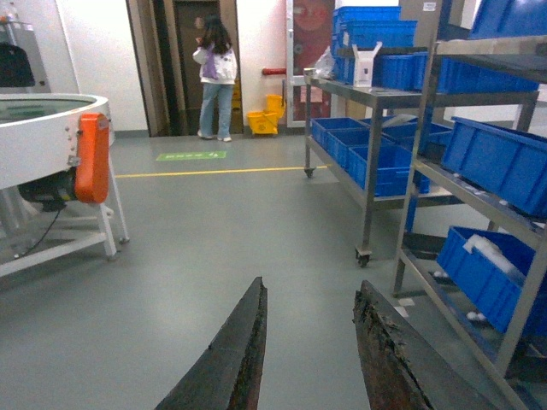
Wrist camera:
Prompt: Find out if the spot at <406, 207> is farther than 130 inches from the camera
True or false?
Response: False

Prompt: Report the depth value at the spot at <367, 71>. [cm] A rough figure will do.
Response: 199 centimeters

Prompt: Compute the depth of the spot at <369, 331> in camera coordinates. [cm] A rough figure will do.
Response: 9 centimeters

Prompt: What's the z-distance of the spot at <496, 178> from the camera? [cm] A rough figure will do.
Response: 100 centimeters

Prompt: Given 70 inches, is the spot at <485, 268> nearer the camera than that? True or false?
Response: True

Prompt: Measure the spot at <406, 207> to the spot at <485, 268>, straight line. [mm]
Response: 387 millimeters

